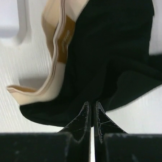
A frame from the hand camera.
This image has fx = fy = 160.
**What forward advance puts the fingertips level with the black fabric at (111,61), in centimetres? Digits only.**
7.3

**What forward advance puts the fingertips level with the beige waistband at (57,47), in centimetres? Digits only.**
7.4

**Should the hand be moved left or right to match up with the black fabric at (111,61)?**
right

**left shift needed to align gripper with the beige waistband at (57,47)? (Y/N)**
Y

